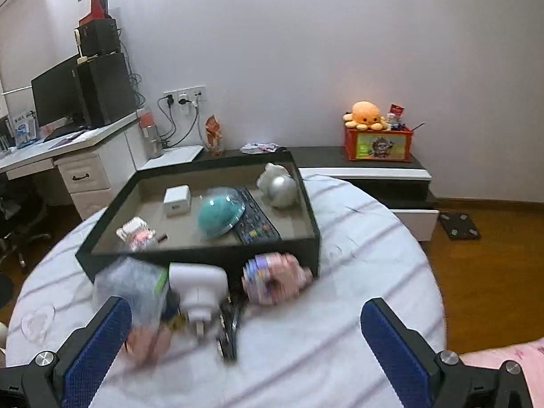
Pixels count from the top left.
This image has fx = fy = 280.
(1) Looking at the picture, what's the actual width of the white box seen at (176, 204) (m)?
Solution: ~0.045 metres
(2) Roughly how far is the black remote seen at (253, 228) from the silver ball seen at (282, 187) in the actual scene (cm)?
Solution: ~7.7 centimetres
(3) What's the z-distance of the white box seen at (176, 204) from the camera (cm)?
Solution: ~41.9 centimetres
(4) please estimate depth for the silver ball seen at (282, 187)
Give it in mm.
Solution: ~379 millimetres
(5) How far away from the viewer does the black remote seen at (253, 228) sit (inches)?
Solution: ~13.6 inches
